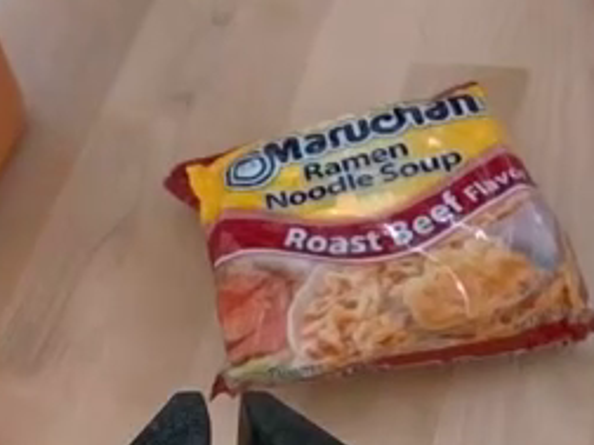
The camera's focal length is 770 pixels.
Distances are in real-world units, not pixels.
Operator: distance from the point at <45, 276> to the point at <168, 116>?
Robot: 97 millimetres
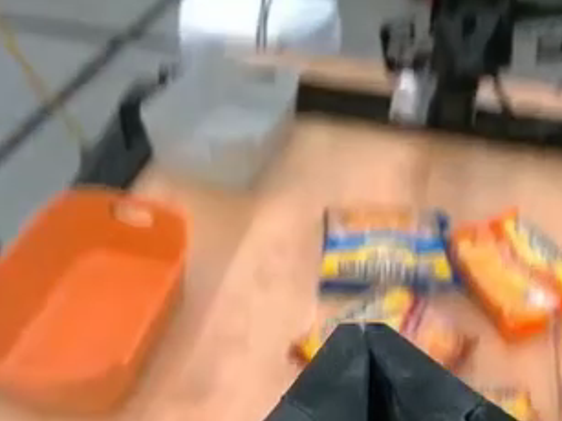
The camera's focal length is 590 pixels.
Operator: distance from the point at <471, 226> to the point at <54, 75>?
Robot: 2304 millimetres
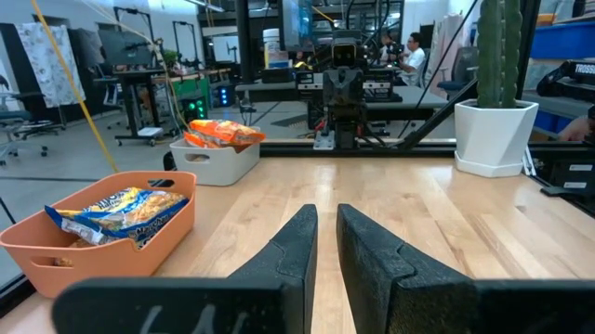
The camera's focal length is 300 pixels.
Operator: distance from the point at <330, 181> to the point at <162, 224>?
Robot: 336 millimetres
